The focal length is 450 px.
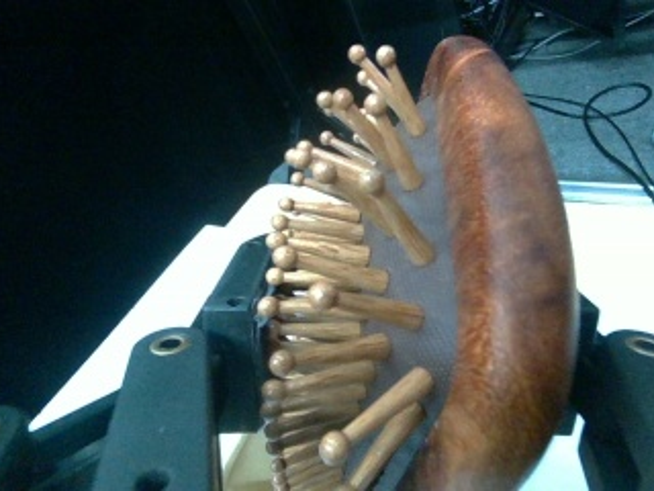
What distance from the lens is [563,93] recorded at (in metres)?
1.408

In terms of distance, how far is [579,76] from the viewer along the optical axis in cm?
142.5

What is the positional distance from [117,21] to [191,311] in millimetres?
825

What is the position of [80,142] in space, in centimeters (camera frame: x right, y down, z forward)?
(-52.5, -22.1, 95.3)

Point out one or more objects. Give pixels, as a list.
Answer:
- wooden hairbrush (475, 287)

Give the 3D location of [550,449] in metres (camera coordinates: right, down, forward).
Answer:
(0.112, 0.102, 0.219)

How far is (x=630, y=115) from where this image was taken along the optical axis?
3.991ft

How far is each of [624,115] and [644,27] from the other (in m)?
0.480

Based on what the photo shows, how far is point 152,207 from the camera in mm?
1083

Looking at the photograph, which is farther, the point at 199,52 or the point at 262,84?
the point at 262,84

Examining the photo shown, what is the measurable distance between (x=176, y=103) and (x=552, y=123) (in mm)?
1078

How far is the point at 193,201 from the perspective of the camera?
1156mm

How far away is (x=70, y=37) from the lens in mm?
899

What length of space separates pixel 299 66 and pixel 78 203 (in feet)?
2.210

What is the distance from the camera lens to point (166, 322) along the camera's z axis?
0.428m

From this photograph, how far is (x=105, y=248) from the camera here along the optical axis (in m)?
1.022

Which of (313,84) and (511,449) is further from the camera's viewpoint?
(313,84)
